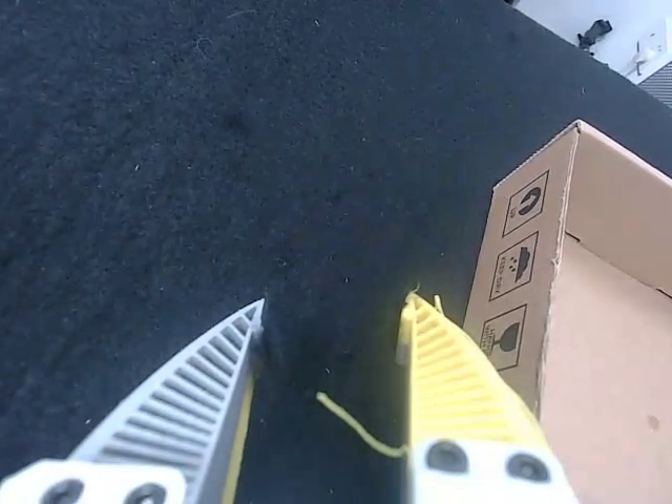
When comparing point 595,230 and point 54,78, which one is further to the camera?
point 595,230

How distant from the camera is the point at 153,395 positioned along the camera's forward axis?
97mm

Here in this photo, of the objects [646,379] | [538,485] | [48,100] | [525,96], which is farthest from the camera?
[525,96]

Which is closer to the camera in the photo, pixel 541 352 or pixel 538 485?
pixel 538 485

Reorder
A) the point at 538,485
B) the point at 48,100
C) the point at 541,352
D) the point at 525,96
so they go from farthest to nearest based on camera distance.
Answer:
the point at 525,96 → the point at 48,100 → the point at 541,352 → the point at 538,485

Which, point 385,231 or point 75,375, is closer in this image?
point 75,375

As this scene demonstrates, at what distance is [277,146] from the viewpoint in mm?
202

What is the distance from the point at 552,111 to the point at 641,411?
0.541ft

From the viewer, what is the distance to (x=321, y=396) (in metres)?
0.17

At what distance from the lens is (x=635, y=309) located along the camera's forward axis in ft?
0.76

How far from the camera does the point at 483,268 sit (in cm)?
20.4

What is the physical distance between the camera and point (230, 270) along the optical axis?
0.17 meters

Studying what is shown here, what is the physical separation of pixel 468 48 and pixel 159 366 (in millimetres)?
238

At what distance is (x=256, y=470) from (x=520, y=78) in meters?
0.25

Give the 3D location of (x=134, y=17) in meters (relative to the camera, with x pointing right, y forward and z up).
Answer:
(-0.080, 0.204, 0.097)

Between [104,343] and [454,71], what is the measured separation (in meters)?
0.22

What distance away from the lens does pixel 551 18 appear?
143.1 cm

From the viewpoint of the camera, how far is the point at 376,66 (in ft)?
0.80

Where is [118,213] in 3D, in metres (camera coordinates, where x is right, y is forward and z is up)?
(-0.072, 0.167, 0.011)

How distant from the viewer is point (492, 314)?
0.582ft

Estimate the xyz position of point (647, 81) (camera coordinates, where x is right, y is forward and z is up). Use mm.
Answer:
(797, 1177, 405)

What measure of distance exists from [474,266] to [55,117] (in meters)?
0.18

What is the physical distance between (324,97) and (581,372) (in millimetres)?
166
